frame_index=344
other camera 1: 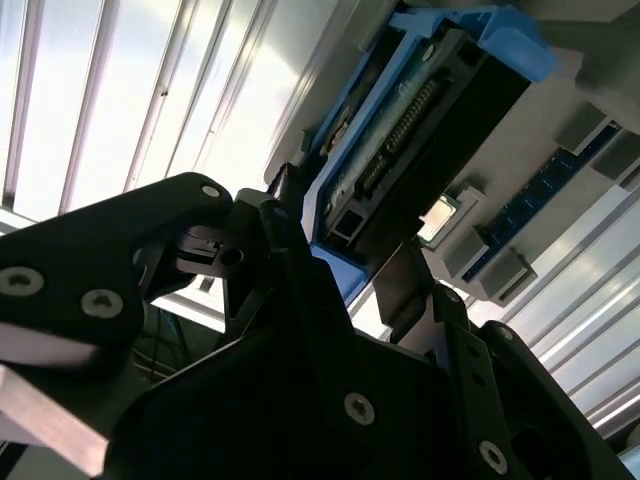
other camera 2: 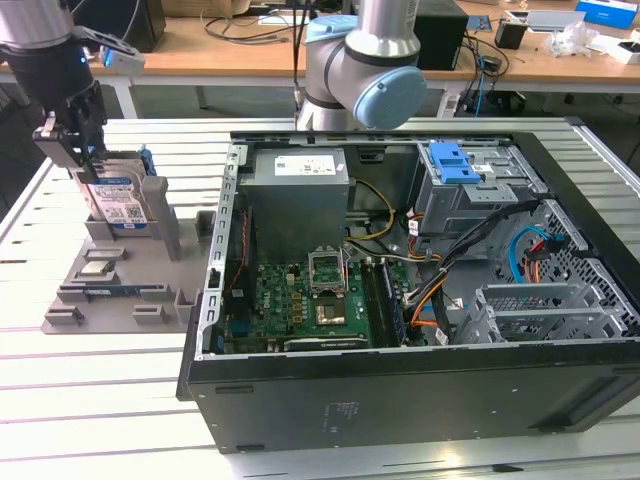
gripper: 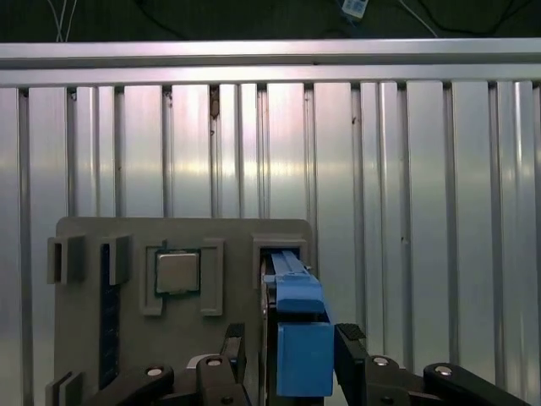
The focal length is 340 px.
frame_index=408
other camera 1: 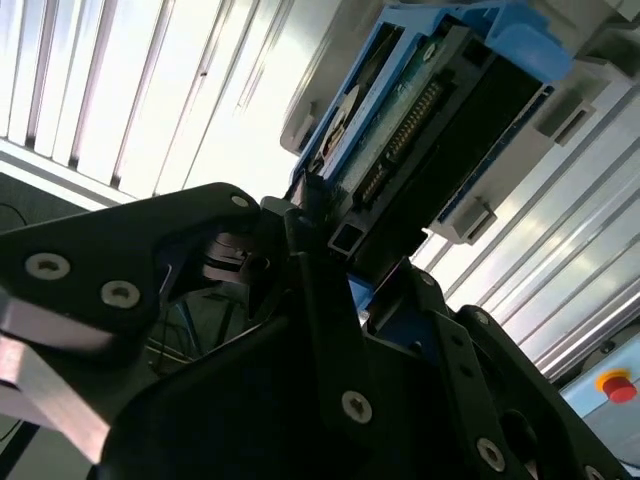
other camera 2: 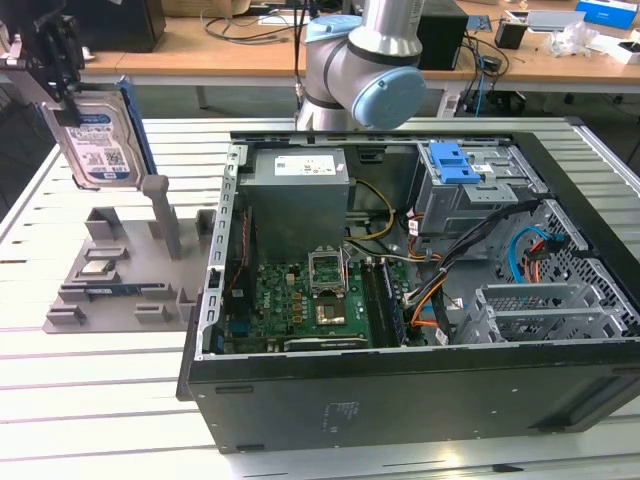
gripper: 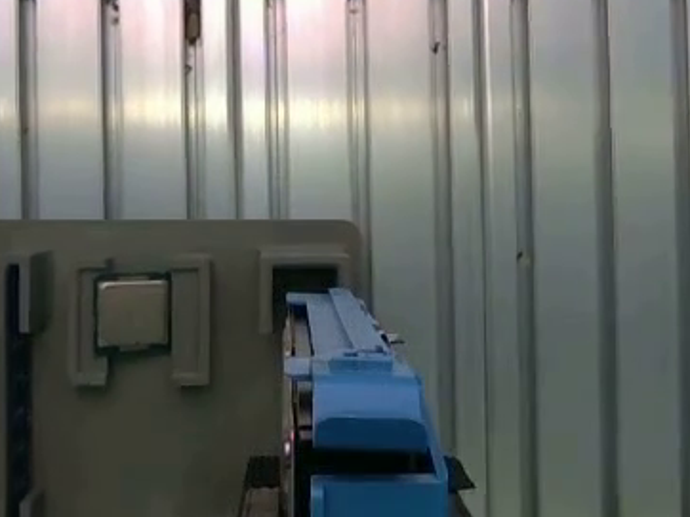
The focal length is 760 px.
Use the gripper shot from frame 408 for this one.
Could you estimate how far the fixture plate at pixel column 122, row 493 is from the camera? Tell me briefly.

Around 0.360 metres.

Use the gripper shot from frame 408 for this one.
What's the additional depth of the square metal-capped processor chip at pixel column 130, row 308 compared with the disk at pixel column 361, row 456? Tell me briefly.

Just about 0.225 metres.

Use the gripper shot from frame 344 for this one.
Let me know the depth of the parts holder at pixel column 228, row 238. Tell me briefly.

About 0.272 metres from the camera.

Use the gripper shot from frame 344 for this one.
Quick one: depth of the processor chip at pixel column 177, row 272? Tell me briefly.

I'd estimate 0.262 metres.

